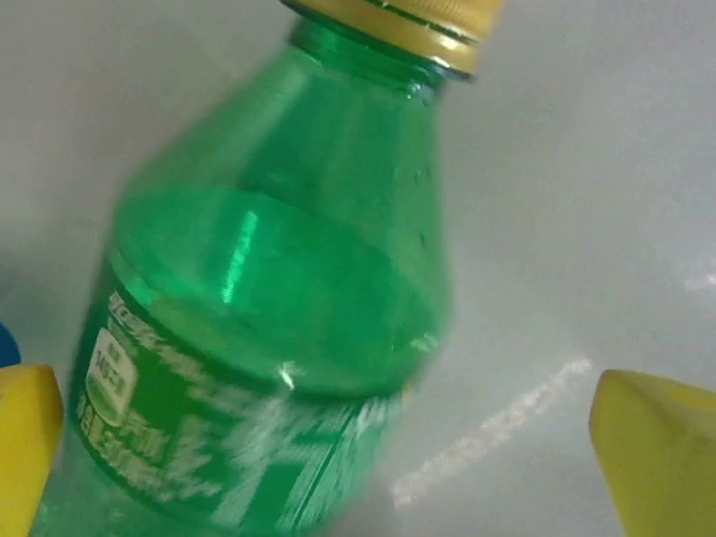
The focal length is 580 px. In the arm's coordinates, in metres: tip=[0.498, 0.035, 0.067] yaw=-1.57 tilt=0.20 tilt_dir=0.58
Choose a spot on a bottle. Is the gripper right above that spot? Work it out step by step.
Bottle: at (267, 314)
Spot straight below the gripper: (329, 396)
Gap right in the picture: about -0.008 m
Gap up in the picture: about 0.019 m
Picture right, in the arm's axes = (cos(yaw), sin(yaw)) = (cos(-1.57), sin(-1.57)) = (0.001, -1.000)
Picture up, in the arm's axes = (-sin(yaw), cos(yaw)) = (1.000, 0.001)
Move = gap right * picture right + gap up * picture up = -0.008 * (0.001, -1.000) + 0.019 * (1.000, 0.001) = (0.019, 0.008) m
New position = tip + move = (0.498, 0.035) + (0.019, 0.008) = (0.517, 0.043) m
Length of the move = sqrt(0.019^2 + 0.008^2) = 0.021 m
Lined up (within 0.02 m)? 0.021 >= 0.02, so no
